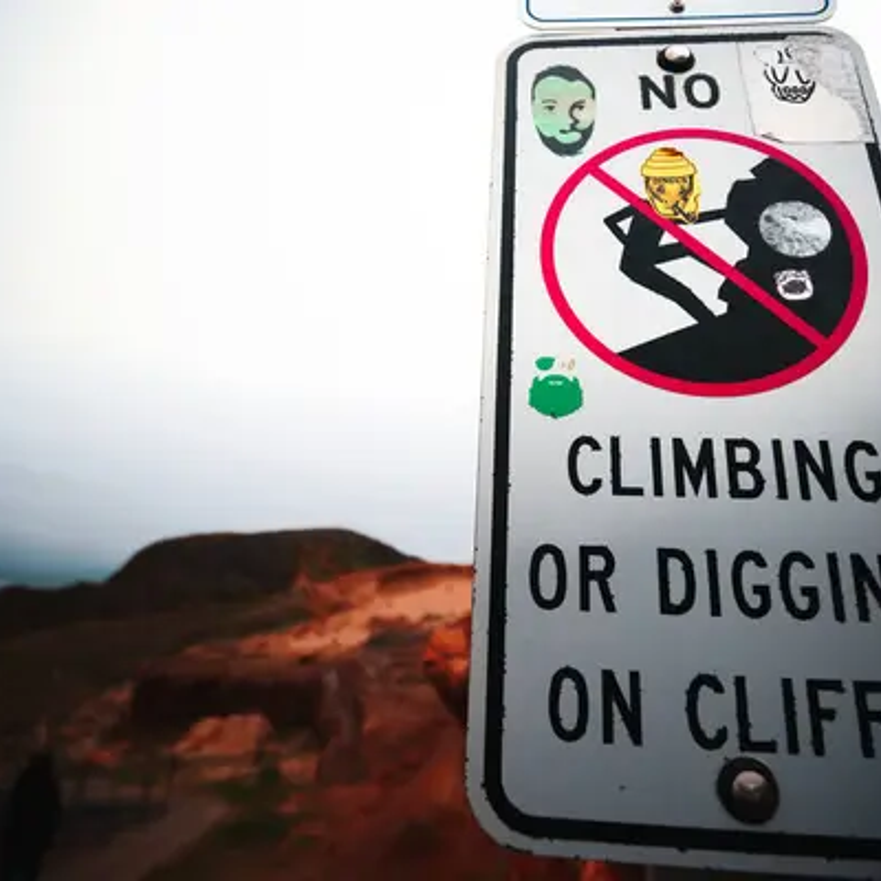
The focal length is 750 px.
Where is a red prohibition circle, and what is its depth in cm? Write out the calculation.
Pixel: (686, 384)
Opposite edges: (540, 234), (862, 305)
Size in the image = √((862 − 540)² + (305 − 234)²) = 330 px
Actual size ≈ 23.8 cm
Depth = focal length × actual size / size in the image = 750 × 23.8 / 330 = 54.1 cm
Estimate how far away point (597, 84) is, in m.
0.68
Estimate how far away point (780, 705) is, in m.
0.44
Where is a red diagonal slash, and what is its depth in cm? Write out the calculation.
Pixel: (712, 258)
Opposite edges: (593, 170), (822, 342)
Size in the image = √((822 − 593)² + (342 − 170)²) = 286 px
Actual size ≈ 21.2 cm
Depth = focal length × actual size / size in the image = 750 × 21.2 / 286 = 55.6 cm
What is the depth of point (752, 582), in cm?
47.2
